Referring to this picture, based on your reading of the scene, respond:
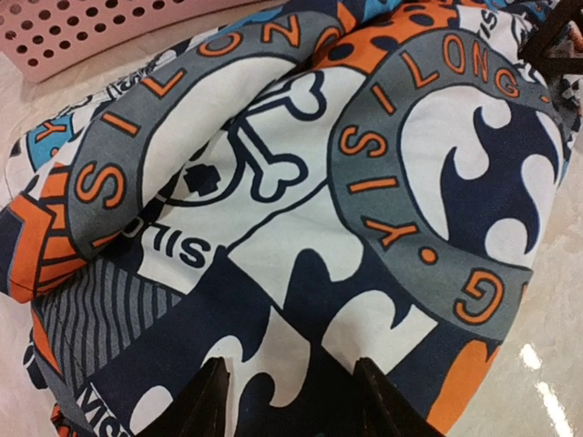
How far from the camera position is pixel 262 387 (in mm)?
95

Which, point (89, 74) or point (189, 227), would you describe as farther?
point (89, 74)

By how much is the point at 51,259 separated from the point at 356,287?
4.47 inches

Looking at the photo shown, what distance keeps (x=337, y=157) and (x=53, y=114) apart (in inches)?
7.76

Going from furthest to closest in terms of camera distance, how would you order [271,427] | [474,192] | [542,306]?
[542,306] > [474,192] > [271,427]

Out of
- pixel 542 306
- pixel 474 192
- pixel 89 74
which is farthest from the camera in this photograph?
pixel 89 74

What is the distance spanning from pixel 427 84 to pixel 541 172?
68 millimetres

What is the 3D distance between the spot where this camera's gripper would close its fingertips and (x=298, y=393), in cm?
0.9

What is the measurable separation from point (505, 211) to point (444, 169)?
32mm

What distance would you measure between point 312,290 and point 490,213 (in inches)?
3.08

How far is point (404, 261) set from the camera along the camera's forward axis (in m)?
0.104

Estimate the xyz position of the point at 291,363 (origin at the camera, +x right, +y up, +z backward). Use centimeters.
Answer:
(0.1, -5.1, -9.8)

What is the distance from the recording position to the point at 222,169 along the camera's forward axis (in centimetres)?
11.9

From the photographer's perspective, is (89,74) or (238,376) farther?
(89,74)

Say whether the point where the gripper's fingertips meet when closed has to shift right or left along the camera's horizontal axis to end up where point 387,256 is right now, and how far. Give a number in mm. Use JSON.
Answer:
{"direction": "right", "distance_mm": 34}

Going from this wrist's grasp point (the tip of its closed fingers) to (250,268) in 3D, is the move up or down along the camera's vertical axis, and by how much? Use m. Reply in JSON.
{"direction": "up", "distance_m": 0.033}

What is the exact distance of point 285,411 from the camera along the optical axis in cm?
9.2

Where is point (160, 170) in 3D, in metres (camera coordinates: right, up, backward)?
(-0.046, 0.016, -0.104)

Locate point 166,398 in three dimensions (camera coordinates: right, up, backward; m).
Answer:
(-0.046, -0.068, -0.095)

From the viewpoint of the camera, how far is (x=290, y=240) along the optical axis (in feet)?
0.362

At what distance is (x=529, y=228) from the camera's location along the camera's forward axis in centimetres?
10.3

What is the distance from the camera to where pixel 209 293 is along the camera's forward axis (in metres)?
0.109

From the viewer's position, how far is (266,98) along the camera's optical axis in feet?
0.373

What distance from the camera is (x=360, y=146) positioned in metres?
0.119

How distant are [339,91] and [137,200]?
0.087m

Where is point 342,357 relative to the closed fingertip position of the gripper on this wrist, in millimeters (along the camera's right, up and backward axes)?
(17, 5, -3)

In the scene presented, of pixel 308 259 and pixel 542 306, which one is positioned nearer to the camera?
pixel 308 259
